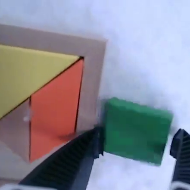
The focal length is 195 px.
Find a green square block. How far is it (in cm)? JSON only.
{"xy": [136, 129], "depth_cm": 12.3}
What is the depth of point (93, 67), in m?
0.113
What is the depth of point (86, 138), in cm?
11.2
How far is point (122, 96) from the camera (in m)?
0.124
